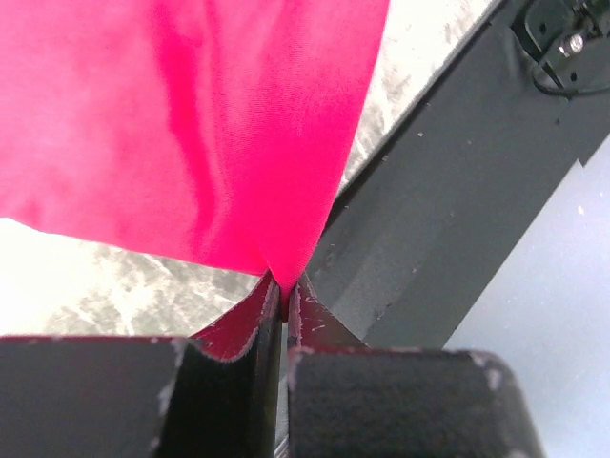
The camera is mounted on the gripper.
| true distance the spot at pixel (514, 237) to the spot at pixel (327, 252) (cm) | 14 |
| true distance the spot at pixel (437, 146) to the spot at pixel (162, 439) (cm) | 23 |
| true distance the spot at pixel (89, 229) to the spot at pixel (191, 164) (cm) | 6 |
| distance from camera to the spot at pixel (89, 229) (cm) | 17 |
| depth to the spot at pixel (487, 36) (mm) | 229 |
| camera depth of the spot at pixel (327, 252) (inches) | 8 |
